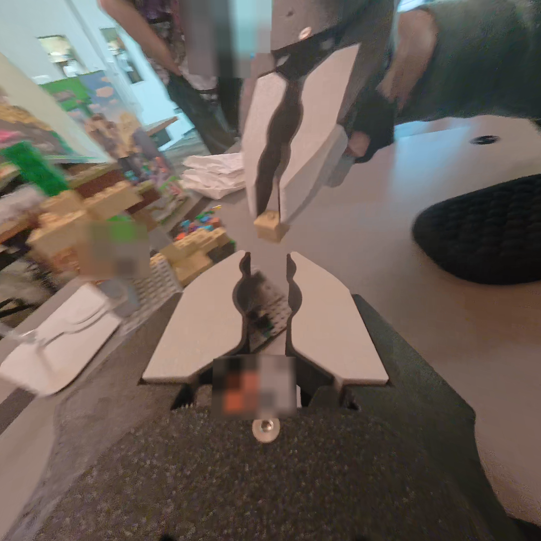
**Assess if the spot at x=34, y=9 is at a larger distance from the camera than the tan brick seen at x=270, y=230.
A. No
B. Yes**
B.

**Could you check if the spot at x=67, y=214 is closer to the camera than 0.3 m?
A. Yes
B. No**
A.

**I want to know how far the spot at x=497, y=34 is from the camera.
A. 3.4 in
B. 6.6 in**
B.

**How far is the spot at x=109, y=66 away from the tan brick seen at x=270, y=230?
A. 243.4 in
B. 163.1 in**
A.

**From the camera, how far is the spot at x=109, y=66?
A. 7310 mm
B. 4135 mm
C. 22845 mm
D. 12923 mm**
B.

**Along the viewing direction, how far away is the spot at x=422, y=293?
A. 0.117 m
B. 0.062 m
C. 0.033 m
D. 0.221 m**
D.

